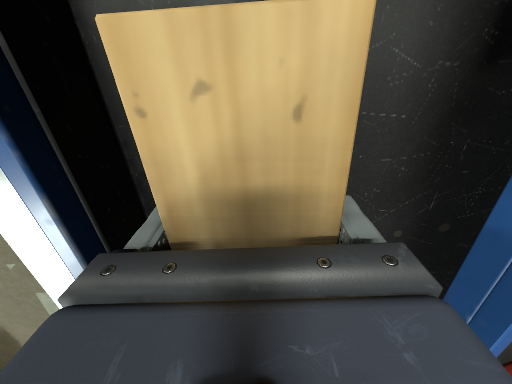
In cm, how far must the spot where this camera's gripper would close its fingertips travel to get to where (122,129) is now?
12.9

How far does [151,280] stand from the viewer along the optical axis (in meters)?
0.067

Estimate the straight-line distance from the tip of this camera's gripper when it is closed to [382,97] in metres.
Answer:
0.127

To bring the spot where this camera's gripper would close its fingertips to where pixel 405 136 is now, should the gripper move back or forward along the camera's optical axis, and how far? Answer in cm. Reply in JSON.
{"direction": "forward", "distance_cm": 2.2}

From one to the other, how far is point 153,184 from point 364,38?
9.8cm

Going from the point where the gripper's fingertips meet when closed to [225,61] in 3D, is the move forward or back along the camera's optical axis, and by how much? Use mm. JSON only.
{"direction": "back", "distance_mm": 90}

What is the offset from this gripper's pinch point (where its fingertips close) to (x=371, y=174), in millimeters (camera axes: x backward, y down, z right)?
(-39, -16, 111)

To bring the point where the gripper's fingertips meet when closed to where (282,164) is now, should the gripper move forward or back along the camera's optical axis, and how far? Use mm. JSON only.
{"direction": "back", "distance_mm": 72}

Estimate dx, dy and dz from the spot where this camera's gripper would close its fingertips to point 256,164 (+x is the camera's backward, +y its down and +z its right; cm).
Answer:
(7.2, -1.1, 0.1)

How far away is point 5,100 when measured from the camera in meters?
0.111

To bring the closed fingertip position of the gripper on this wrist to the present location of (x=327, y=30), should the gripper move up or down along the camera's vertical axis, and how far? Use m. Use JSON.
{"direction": "up", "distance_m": 0.052}

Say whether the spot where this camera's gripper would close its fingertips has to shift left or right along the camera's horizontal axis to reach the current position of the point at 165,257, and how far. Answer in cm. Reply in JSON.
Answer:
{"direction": "left", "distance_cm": 3.1}

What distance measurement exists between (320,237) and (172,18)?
0.108m

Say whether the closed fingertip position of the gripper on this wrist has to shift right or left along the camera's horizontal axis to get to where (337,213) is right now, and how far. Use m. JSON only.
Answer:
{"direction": "right", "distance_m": 0.040}

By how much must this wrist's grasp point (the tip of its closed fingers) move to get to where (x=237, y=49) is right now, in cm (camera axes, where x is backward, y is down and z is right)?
(9.2, -4.8, -0.5)

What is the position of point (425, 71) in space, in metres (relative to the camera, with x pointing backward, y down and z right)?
(-0.162, -0.091, 0.128)

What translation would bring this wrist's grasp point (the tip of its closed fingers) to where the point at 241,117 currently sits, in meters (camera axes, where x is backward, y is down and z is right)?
(0.081, -0.028, -0.004)

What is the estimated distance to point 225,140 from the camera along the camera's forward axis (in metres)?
0.087

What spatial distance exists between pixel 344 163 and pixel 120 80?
0.092 meters

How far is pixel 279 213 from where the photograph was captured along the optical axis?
10.4 centimetres
